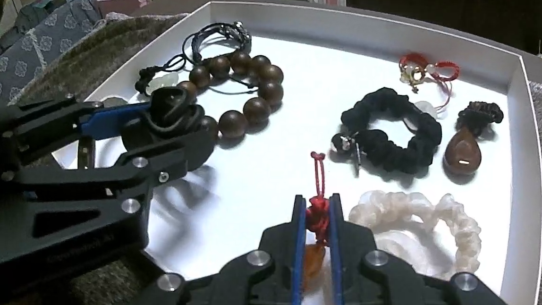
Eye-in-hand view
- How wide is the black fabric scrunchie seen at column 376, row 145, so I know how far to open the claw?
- Measured across, the black fabric scrunchie seen at column 376, row 145 comes to 0.066 metres.
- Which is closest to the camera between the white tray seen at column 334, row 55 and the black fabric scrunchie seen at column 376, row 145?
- Of the white tray seen at column 334, row 55 and the black fabric scrunchie seen at column 376, row 145, the one in front from the camera's view is the black fabric scrunchie.
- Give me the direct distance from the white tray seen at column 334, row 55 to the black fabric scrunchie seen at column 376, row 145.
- Measured in 3D, the distance from the white tray seen at column 334, row 55 to the black fabric scrunchie seen at column 376, row 145 is 0.121 metres.
